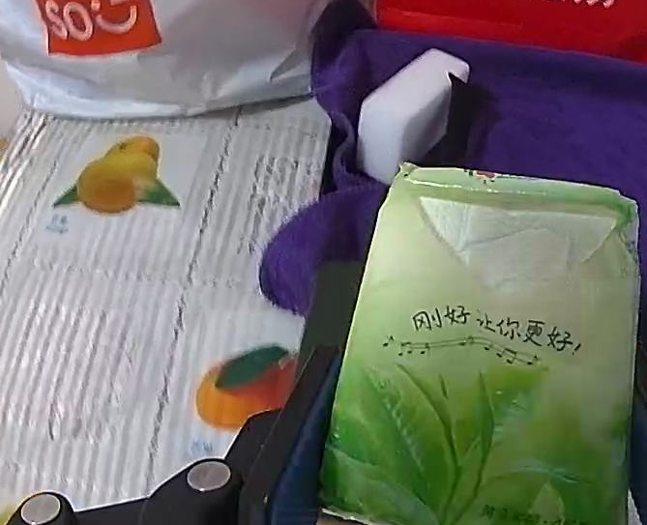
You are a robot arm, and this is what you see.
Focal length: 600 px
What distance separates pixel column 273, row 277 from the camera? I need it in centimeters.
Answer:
29.9 cm
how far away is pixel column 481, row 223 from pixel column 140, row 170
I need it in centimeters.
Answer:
30.7 cm
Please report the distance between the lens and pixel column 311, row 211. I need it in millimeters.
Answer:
304 mm
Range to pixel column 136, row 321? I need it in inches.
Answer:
12.5 in
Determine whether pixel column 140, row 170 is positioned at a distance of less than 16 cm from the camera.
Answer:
no
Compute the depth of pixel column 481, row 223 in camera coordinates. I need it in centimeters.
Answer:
11.0 cm
